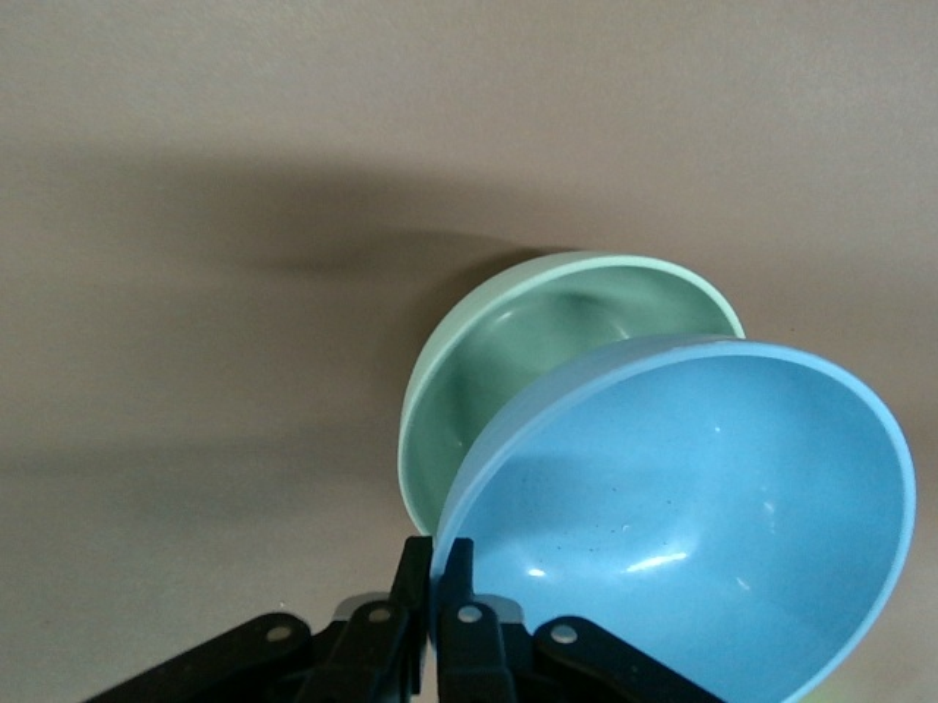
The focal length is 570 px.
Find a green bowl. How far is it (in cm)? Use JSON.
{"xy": [543, 330], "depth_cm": 22.2}
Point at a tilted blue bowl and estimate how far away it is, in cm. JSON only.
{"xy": [704, 500], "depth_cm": 18.4}
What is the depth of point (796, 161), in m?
0.227
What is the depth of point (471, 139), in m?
0.189
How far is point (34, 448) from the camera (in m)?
0.196
